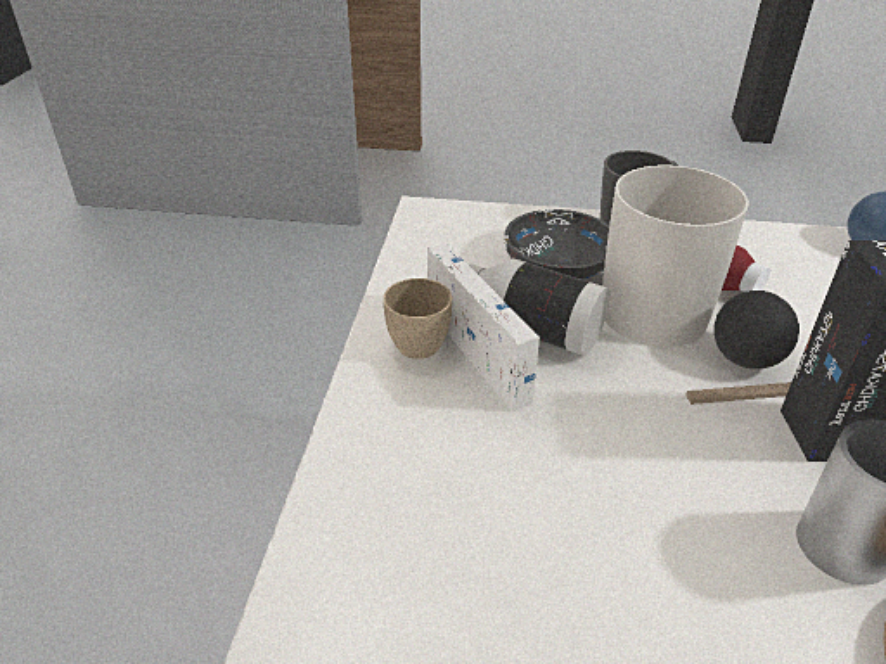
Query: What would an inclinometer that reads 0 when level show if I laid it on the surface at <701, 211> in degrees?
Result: 89
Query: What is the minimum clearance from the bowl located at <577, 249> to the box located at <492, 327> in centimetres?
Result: 7.8
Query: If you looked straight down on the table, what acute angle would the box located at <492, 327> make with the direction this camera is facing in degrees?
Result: 27
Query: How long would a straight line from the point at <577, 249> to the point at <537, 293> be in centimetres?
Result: 16.9
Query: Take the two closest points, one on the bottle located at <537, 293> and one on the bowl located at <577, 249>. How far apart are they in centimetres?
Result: 2.2
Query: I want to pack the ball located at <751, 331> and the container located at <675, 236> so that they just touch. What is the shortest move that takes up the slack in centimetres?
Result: 0.9
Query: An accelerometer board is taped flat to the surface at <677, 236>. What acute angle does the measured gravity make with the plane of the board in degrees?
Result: 0
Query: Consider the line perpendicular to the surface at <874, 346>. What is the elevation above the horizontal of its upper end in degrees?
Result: 0
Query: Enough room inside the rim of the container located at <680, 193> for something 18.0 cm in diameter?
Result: no
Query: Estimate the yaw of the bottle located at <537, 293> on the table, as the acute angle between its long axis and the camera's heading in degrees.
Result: 60
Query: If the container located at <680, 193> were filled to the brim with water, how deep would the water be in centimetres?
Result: 11.7
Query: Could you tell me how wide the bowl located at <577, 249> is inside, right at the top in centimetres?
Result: 10.6
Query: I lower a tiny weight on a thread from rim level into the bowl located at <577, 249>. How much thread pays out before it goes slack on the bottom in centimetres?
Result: 3.3
